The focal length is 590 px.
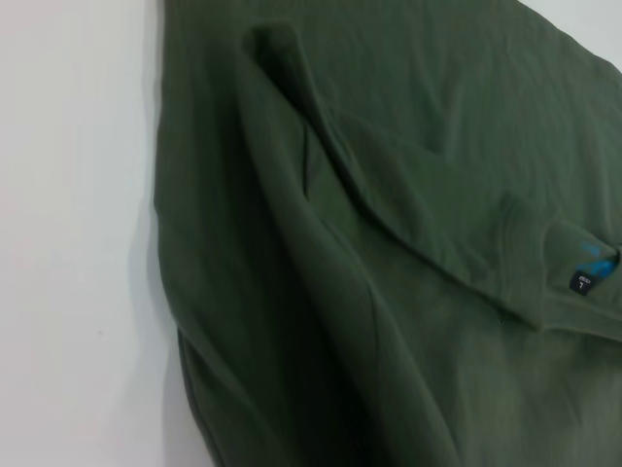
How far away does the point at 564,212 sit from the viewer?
38.1cm

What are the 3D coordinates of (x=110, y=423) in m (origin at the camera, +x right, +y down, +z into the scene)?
(-0.060, 0.058, 0.185)

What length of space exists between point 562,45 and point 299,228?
1.145 feet

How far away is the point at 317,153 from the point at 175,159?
2.50 inches

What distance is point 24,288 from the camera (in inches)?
7.21

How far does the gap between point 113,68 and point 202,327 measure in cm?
10.5

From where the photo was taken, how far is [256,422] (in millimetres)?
204

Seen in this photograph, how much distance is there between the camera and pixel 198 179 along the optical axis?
224 mm

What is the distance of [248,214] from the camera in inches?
8.93

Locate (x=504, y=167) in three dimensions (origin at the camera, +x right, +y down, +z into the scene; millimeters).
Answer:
(120, -42, 358)

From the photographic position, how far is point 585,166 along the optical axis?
0.42 m

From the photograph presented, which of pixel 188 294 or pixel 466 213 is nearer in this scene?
pixel 188 294

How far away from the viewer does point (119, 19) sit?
236mm

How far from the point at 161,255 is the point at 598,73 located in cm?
41.2

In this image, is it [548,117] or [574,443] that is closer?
[574,443]

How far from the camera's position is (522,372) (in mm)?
299

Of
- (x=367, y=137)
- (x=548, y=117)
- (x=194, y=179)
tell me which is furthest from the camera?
(x=548, y=117)

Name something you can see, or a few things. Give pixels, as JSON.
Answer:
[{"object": "label", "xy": [588, 272]}]
